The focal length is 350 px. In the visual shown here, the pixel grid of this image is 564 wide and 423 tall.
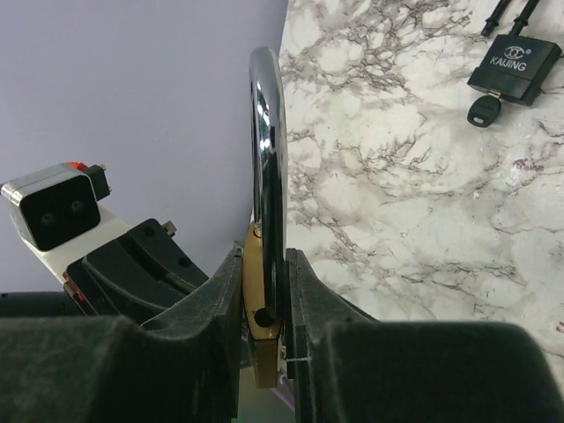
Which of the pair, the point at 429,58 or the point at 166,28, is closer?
the point at 429,58

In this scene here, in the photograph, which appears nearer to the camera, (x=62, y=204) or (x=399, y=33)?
(x=62, y=204)

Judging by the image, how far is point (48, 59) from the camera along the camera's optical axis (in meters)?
0.57

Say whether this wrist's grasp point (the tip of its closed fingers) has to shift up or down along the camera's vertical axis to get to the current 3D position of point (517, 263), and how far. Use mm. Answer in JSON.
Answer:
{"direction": "down", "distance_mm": 24}

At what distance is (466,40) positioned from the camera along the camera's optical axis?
0.36 metres

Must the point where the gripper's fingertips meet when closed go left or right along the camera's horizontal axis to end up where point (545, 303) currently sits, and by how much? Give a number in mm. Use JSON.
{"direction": "right", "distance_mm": 220}

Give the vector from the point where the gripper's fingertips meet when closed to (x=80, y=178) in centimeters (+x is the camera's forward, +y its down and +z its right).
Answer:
(6.2, -4.1, -12.0)

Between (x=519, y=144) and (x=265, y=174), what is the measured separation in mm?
297

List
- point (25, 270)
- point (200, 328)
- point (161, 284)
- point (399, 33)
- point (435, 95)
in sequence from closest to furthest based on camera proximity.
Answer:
point (200, 328), point (161, 284), point (435, 95), point (399, 33), point (25, 270)

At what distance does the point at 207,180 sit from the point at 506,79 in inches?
22.97

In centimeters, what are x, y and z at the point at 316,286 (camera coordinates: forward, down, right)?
(10.1, 2.1, 0.9)

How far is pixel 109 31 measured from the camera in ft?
1.99

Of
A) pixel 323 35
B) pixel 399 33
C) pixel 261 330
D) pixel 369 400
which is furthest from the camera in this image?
pixel 323 35

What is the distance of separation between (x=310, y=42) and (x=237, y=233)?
434 mm

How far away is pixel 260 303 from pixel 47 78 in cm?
65.8

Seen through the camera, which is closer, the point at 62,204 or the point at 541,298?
the point at 62,204

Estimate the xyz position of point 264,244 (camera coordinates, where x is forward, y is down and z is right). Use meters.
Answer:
(0.120, 0.011, -0.007)

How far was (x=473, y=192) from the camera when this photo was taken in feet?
1.11

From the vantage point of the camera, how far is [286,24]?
694 millimetres

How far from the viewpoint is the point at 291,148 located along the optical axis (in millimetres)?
642

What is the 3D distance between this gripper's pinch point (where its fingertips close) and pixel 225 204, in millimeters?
650

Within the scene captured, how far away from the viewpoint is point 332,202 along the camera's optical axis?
20.71 inches

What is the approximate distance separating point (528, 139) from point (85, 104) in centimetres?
66.3

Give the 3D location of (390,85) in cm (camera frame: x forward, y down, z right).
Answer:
(44.4, -16.6, 13.7)

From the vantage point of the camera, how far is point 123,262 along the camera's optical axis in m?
0.20

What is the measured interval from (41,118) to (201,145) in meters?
0.28

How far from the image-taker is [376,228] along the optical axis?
0.45 m
